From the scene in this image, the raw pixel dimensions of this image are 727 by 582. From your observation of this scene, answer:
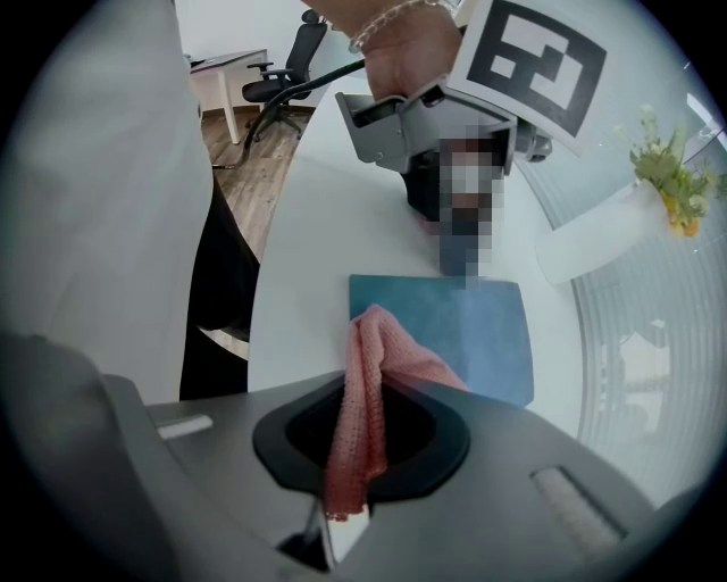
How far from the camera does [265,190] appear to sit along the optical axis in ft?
3.763

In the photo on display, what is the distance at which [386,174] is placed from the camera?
0.629 ft

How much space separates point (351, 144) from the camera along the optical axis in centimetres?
19.6

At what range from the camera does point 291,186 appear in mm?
152

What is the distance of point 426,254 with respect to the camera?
0.550ft

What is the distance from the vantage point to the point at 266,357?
107mm

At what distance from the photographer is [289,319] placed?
0.388 feet

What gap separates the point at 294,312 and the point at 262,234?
3.935 feet

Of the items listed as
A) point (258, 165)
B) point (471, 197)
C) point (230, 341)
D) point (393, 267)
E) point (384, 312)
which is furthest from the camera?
point (258, 165)

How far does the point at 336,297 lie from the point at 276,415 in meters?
0.092

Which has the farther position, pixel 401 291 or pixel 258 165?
pixel 258 165

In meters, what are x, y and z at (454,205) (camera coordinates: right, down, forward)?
(0.058, -0.055, 0.100)

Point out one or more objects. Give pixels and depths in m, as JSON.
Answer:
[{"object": "cloth", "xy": [374, 340], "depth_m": 0.114}]

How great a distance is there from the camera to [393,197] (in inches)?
7.13

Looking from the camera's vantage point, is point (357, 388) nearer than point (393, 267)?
Yes

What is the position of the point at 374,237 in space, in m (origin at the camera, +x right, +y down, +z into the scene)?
(0.006, -0.048, 0.157)

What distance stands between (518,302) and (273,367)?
0.275 m

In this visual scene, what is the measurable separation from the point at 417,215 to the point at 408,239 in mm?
39
